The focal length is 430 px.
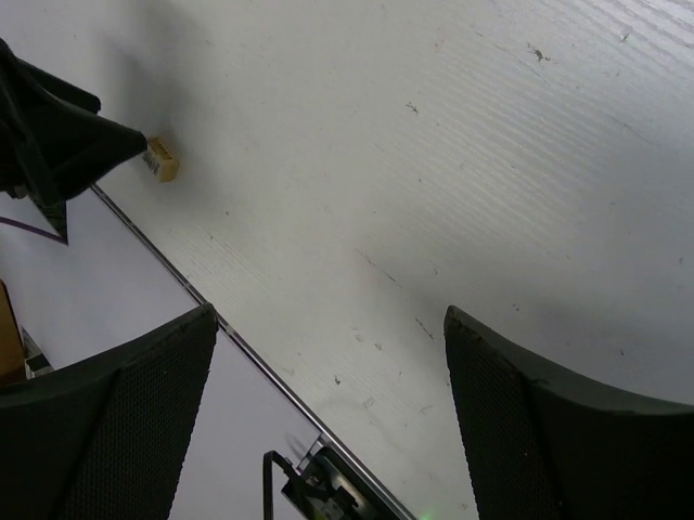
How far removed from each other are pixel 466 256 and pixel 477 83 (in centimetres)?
8.5

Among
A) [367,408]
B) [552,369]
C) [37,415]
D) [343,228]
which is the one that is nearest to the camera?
[37,415]

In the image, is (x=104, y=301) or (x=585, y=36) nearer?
(x=585, y=36)

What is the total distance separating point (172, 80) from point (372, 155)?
0.185 meters

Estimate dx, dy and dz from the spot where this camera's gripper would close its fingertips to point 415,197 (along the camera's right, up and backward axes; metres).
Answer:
(0.044, 0.054, -0.082)

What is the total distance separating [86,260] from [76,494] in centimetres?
53.4

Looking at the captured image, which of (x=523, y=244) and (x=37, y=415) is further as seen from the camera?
(x=523, y=244)

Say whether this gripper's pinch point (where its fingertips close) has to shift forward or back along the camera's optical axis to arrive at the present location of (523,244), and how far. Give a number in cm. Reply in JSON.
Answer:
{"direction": "forward", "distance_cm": 5.6}

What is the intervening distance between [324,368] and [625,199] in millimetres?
225

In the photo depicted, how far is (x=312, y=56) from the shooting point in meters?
0.241

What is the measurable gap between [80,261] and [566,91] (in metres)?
0.569

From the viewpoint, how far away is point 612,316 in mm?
192

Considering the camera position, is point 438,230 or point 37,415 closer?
point 37,415

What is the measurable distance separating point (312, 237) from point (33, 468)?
0.756ft

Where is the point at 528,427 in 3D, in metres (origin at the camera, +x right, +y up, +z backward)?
(0.035, -0.031, -0.081)

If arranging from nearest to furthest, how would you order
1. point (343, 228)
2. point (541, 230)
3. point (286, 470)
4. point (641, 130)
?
point (641, 130)
point (541, 230)
point (343, 228)
point (286, 470)

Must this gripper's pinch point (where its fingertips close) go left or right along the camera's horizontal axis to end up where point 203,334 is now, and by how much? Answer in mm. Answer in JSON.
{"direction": "left", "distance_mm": 40}

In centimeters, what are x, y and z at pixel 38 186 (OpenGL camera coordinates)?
(-18.8, 4.9, -25.5)

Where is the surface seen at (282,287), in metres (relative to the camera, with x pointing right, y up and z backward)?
(-0.049, -0.016, -0.322)

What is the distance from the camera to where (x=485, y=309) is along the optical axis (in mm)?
229

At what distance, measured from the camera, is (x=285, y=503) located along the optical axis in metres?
0.427

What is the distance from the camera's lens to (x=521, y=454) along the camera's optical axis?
84 mm

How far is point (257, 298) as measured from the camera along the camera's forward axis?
34.5 centimetres

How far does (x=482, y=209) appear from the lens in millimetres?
212

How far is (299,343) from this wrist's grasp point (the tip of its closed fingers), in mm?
190

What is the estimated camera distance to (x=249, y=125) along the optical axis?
28.7 cm

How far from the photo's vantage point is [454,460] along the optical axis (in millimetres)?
277
